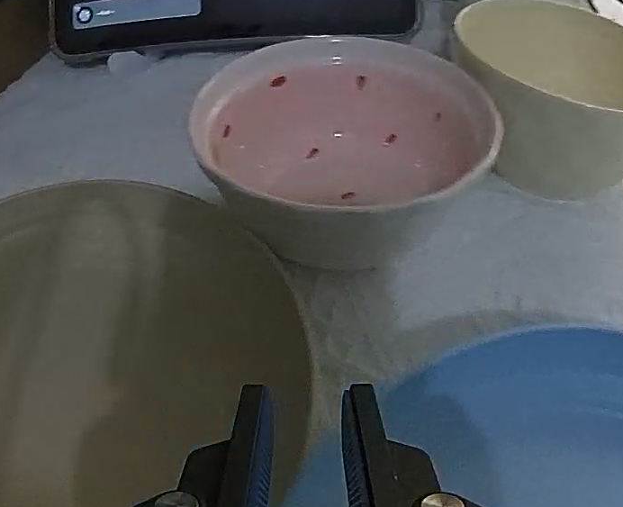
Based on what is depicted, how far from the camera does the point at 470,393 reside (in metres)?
0.16

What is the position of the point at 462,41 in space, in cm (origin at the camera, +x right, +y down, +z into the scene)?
(6.7, -9.4, 22.8)

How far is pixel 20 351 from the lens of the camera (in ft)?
0.65

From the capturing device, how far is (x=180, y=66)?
34.4 centimetres

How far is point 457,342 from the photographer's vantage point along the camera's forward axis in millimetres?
203

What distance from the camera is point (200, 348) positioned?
199mm

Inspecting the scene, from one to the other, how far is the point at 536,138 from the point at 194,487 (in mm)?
201

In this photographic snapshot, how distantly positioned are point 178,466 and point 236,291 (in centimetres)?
6.7

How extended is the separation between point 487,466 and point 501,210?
0.431 feet

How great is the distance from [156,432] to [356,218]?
0.10 metres

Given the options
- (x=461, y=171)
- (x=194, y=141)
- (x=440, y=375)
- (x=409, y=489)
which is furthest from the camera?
(x=461, y=171)

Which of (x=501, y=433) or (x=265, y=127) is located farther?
(x=265, y=127)

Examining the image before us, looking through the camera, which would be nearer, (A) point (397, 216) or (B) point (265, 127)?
(A) point (397, 216)

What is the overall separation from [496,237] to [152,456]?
0.555 ft

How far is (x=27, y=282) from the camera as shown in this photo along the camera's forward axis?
0.705 ft

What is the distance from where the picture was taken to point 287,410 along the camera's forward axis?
167 millimetres

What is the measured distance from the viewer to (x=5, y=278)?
214 millimetres

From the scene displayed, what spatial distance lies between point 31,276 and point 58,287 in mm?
15

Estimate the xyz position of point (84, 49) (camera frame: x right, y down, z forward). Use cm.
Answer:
(-15.4, -13.8, 33.6)

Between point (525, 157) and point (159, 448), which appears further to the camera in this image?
point (525, 157)

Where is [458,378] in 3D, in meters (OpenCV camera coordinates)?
(0.044, 0.037, 0.159)

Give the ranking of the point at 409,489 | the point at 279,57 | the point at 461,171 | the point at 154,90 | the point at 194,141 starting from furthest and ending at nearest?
the point at 154,90
the point at 279,57
the point at 461,171
the point at 194,141
the point at 409,489

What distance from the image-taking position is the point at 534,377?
6.54 inches
